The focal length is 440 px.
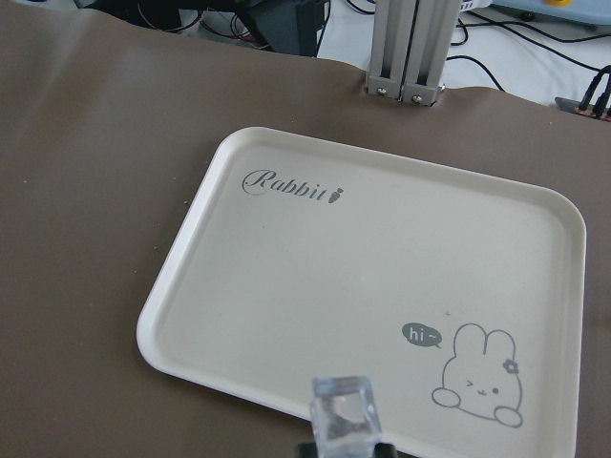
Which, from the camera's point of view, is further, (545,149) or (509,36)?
(509,36)

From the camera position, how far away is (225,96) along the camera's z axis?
0.432 meters

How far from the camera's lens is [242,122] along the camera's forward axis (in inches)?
16.44

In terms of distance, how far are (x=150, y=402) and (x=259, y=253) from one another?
13.4 cm

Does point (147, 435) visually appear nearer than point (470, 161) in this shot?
Yes

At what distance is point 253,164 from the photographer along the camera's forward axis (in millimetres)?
395

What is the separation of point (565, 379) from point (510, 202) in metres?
0.139

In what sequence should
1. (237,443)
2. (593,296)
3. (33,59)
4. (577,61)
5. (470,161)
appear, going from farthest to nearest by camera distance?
1. (577,61)
2. (33,59)
3. (470,161)
4. (593,296)
5. (237,443)

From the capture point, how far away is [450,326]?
0.324m

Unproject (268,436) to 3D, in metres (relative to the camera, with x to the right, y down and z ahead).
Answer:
(-0.026, 0.143, 0.302)

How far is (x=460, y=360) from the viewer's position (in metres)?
0.314

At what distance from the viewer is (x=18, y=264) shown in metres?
0.368

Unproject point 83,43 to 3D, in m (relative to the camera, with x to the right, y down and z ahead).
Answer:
(-0.241, -0.199, 0.475)

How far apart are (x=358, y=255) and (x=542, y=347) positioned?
5.78 inches

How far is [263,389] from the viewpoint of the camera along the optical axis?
12.37 inches

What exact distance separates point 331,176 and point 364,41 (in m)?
0.301

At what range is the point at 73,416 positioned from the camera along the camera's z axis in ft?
1.032

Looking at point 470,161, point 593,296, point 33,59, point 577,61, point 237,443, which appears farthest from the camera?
point 577,61

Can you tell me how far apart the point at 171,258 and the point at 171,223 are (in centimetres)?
3.7

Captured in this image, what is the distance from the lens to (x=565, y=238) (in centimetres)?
34.5

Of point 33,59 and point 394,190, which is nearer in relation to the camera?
point 394,190

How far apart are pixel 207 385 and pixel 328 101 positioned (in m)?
0.271

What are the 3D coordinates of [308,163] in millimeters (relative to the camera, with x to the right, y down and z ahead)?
(2, -57, 392)
